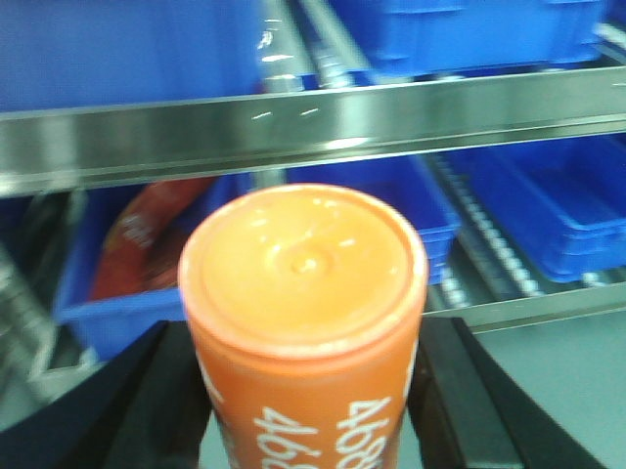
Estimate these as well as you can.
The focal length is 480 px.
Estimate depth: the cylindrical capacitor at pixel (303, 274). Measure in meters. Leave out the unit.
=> 0.094
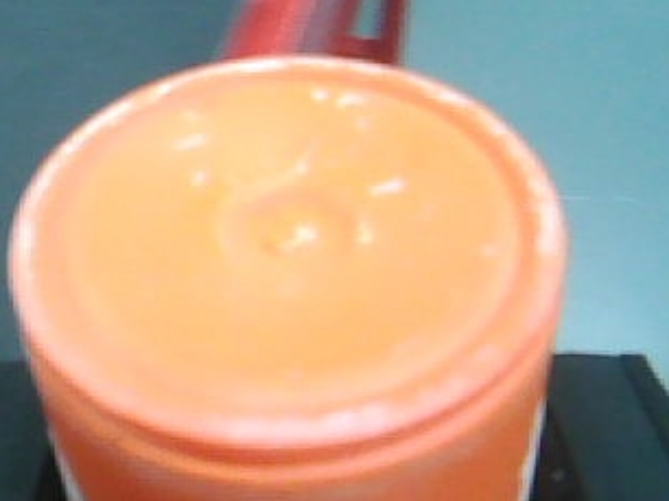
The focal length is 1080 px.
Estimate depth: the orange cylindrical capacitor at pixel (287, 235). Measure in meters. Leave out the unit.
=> 0.093
